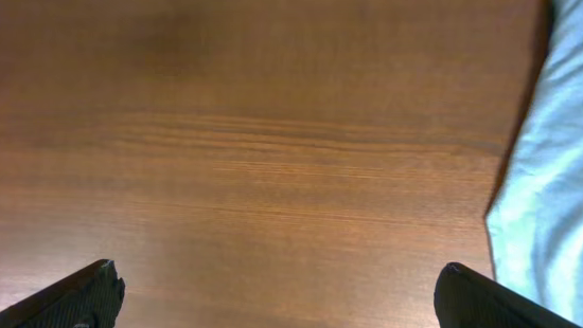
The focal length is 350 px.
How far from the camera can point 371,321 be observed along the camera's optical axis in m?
0.357

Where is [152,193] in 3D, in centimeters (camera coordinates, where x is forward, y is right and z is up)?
(39.7, -16.3, -3.4)

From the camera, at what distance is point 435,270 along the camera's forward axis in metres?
0.352

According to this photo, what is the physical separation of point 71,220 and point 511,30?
540mm

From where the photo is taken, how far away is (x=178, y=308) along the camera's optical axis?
15.13 inches

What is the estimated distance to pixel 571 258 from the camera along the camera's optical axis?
1.041 feet

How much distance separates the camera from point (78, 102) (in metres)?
0.418

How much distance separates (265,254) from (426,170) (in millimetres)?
191

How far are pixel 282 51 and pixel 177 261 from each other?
0.268 meters

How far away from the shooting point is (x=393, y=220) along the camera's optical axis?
0.360m

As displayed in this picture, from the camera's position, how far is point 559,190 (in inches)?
12.83

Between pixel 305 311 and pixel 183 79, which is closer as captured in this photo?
pixel 305 311

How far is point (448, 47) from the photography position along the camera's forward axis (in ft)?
1.194

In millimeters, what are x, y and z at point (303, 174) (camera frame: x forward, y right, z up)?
(375, 13, -11)

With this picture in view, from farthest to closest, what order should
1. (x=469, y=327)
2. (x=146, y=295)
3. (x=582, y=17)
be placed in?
1. (x=146, y=295)
2. (x=582, y=17)
3. (x=469, y=327)

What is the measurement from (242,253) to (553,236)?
0.302 meters

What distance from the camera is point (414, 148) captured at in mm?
362

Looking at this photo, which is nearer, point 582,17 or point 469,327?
point 469,327

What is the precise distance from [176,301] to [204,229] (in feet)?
0.285

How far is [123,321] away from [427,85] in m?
0.430

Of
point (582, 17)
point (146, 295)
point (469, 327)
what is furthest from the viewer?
point (146, 295)

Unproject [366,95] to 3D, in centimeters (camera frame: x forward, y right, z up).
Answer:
(37.2, 8.0, 7.4)
